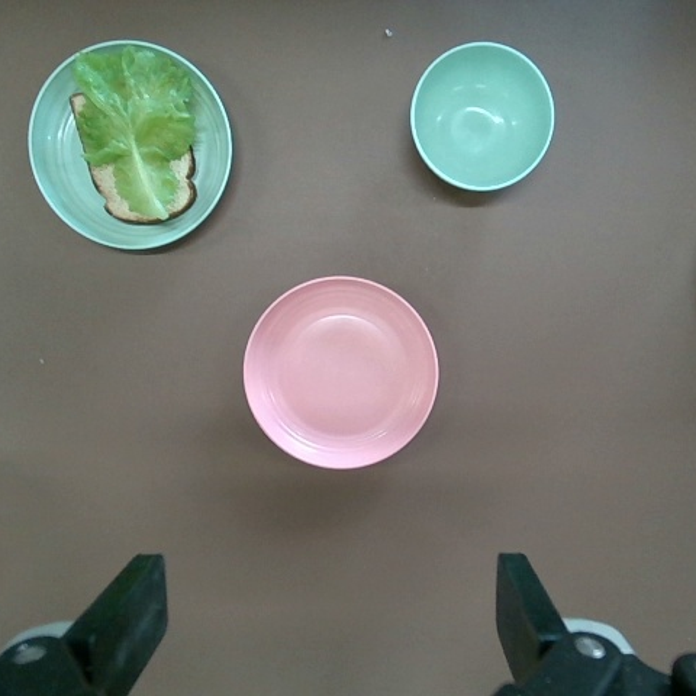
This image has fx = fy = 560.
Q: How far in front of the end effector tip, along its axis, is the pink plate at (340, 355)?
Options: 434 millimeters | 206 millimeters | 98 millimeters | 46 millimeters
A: 434 millimeters
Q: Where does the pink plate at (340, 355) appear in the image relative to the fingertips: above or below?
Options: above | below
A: above
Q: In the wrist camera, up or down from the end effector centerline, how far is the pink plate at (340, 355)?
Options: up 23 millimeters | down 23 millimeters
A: up 23 millimeters
